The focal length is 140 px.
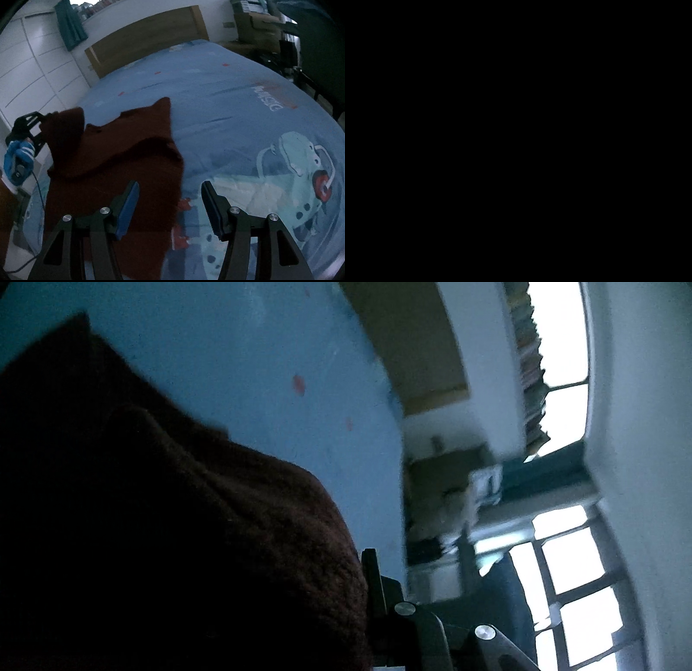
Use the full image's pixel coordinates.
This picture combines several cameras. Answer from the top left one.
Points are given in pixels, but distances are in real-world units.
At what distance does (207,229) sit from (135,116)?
35.2 cm

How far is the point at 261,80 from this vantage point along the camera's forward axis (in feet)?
1.292

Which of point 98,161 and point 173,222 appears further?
point 98,161

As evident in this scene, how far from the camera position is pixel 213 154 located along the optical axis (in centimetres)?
25.0

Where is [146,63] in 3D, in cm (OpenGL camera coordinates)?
(-23.1, 69.5, -108.0)

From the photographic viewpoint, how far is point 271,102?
298 mm

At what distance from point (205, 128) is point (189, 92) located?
0.673 feet

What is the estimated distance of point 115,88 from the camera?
80.9cm

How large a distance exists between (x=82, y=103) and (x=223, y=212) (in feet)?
3.981

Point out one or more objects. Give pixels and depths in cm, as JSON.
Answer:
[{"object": "dark red sweater", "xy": [120, 155], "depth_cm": 29.9}, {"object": "blue bedsheet", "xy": [218, 102], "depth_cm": 36.4}, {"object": "headboard", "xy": [146, 50], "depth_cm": 141.5}]

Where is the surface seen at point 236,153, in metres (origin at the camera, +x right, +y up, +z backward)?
(0.119, -0.024, -0.234)

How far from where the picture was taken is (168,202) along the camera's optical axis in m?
0.197

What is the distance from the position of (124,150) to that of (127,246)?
0.207 m

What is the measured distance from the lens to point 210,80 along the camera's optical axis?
480 millimetres

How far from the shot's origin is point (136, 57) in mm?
1460

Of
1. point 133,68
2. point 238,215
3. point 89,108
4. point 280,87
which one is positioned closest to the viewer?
point 238,215

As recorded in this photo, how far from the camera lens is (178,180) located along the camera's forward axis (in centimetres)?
21.8

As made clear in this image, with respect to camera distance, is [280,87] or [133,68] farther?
[133,68]
